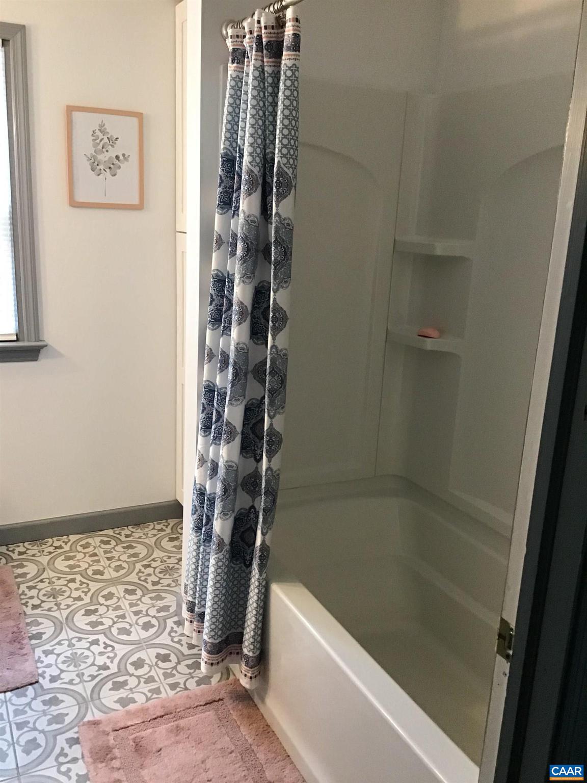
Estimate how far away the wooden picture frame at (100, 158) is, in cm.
281.4
